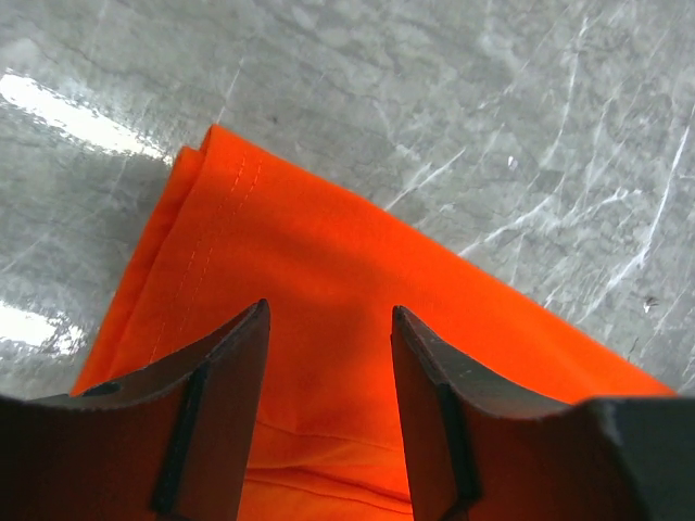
### Let me know the depth of the table at pixel (434,86).
Somewhere near 7.5 inches.

### Find the distance between the orange t-shirt at pixel (326,251) and the table at pixel (434,86).
My estimate is 3.6 inches.

### Could you work out the distance between pixel (213,472) and pixel (54,208)?
It's about 3.8 inches.

### camera to pixel (54,208) distance pls
Roughly 5.2 inches.

